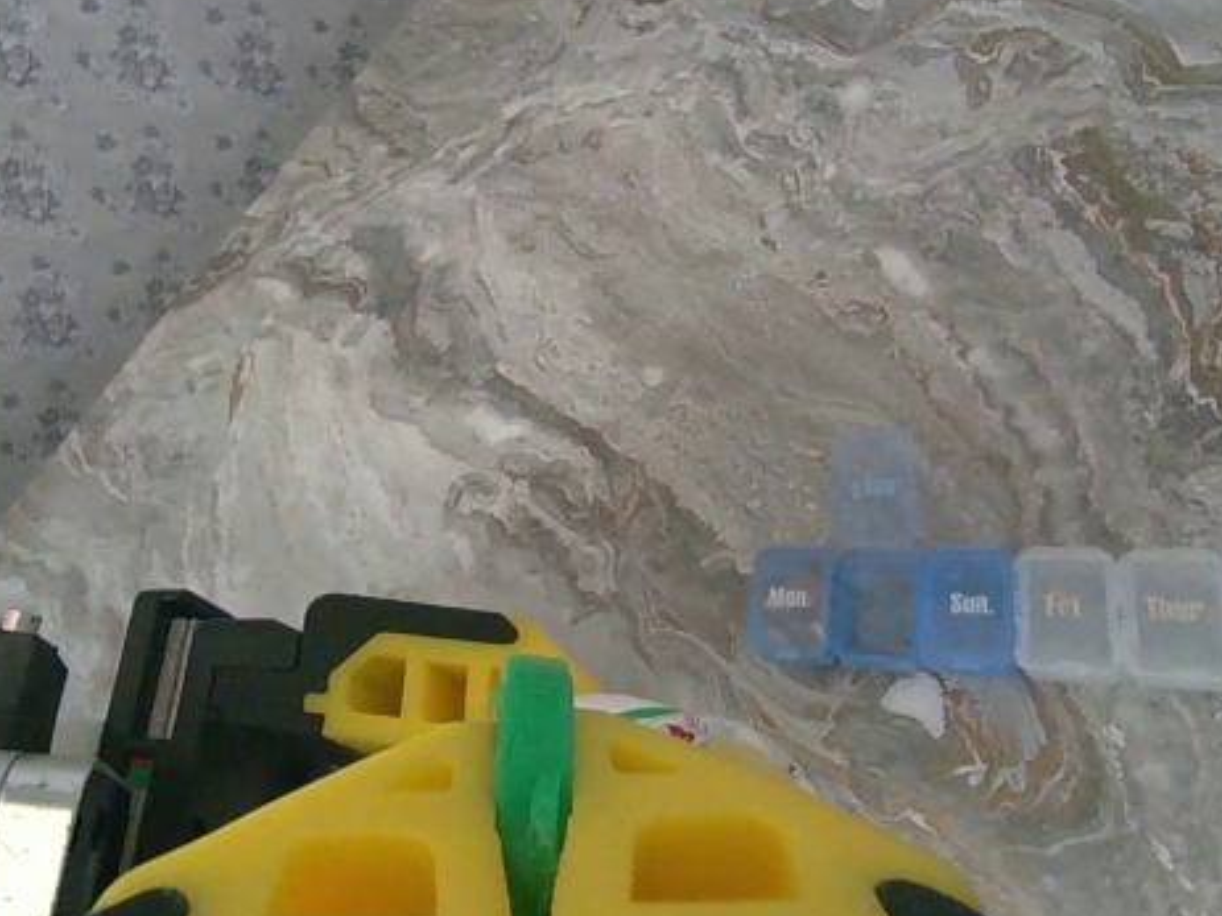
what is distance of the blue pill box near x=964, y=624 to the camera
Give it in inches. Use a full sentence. The blue pill box near x=964, y=624 sits 12.8 in from the camera.
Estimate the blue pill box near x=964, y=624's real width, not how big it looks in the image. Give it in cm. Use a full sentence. For the blue pill box near x=964, y=624, the width is 2.9 cm.
